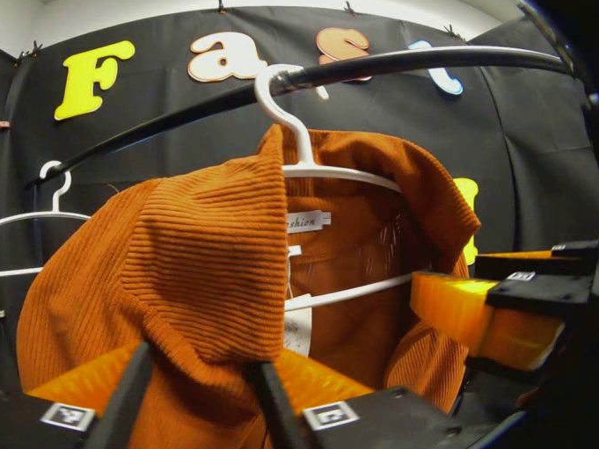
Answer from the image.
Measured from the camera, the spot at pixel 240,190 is 12.1 centimeters away.
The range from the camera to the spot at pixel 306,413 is 7.0 centimeters.
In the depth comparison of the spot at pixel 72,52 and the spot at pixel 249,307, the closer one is the spot at pixel 249,307.
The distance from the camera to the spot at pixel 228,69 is 69.1 centimeters.
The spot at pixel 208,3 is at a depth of 71.9 centimeters.
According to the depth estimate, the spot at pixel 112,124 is 62.3 centimeters from the camera.
